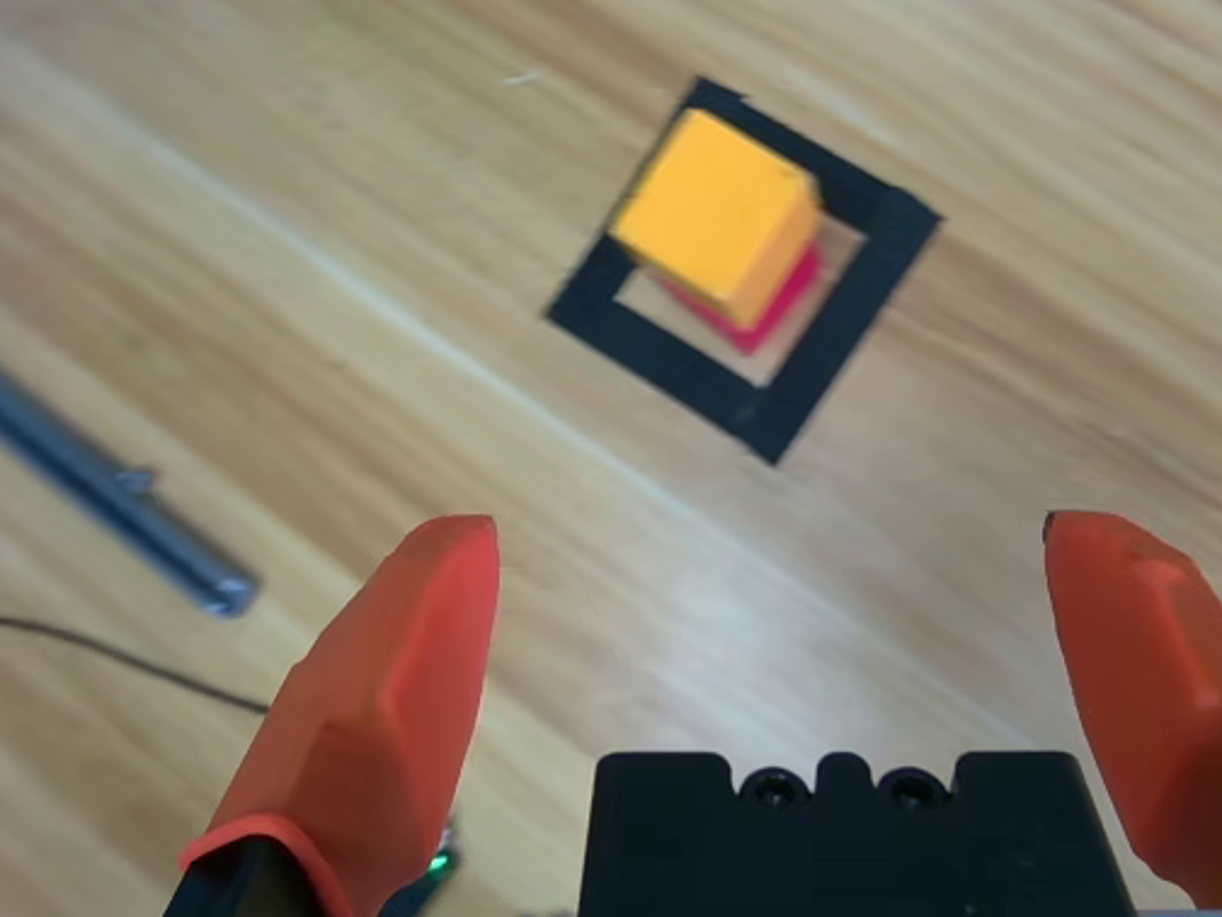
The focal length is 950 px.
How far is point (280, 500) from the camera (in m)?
0.357
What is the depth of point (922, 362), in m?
0.318
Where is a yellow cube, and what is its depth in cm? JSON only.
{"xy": [721, 217], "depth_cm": 25.0}
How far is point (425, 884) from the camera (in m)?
0.331
